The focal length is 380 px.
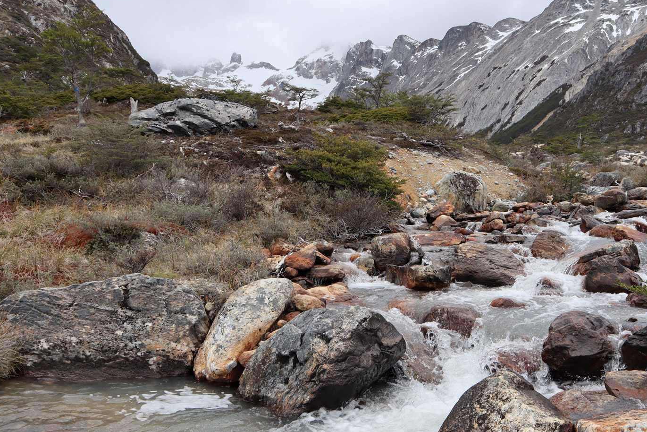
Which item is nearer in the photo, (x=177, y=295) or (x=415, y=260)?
(x=177, y=295)

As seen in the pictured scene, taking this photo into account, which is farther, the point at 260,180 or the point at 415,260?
the point at 260,180

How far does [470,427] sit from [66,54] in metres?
23.1

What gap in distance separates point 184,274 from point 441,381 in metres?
4.29

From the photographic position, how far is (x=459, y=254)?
315 inches

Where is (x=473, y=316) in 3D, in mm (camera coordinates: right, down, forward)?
(2251, 1472, 5667)

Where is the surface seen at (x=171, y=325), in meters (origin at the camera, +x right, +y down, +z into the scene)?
(-1.96, 1.40, 5.28)

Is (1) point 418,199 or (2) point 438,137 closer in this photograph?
(1) point 418,199

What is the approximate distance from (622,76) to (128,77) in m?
84.2

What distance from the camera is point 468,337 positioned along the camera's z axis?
17.8ft

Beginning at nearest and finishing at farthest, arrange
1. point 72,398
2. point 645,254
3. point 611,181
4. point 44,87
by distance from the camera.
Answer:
point 72,398
point 645,254
point 611,181
point 44,87

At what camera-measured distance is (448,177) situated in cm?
1433

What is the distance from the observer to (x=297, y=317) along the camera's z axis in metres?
4.94

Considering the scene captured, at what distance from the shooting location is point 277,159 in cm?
1381

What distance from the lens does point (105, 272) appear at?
619 cm

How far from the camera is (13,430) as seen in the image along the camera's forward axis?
12.6ft

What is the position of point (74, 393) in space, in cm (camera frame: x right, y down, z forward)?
(-272, 193, 459)

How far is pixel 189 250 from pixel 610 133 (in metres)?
70.0

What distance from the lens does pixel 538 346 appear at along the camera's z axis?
492 centimetres

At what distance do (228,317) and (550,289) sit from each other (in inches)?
219

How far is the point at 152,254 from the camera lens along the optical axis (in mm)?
6874

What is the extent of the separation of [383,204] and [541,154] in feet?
73.9

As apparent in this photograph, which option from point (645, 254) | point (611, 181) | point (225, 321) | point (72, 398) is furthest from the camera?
point (611, 181)
